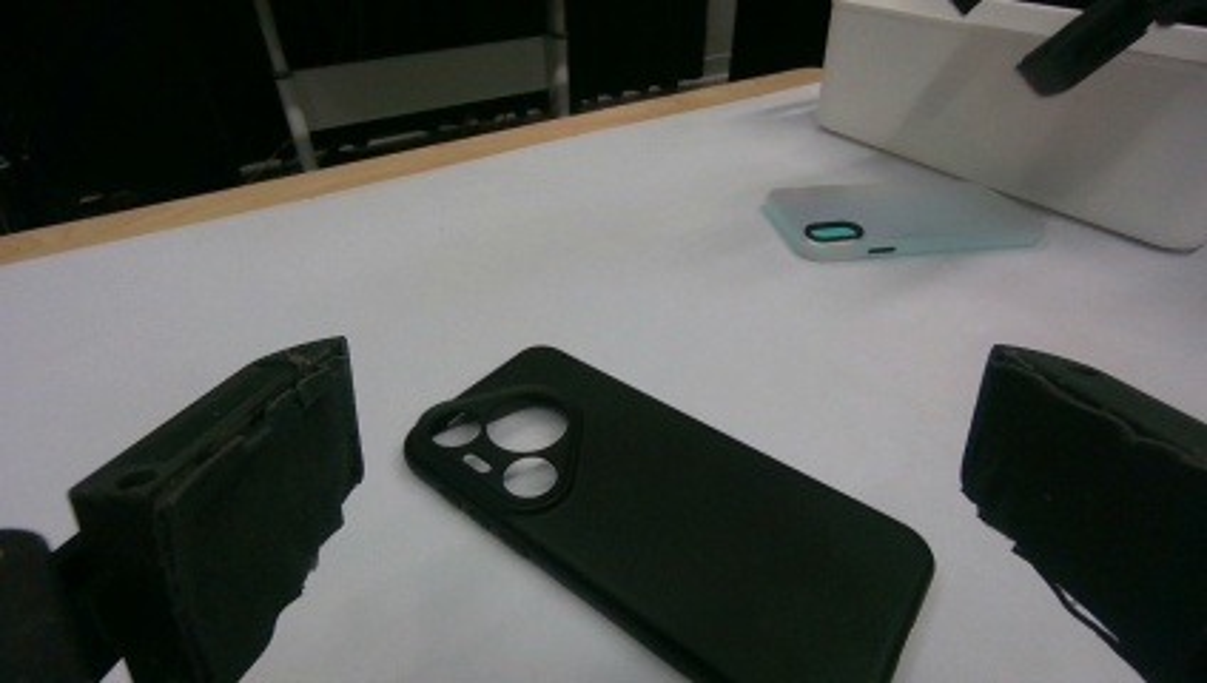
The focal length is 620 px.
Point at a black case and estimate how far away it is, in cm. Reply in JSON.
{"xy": [684, 536], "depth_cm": 18.4}
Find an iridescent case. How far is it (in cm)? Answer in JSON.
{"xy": [912, 223], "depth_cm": 36.5}
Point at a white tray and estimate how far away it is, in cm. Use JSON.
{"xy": [1026, 109], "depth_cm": 36.5}
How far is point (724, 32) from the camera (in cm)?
252.3
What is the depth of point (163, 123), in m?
1.44
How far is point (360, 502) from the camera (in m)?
0.20
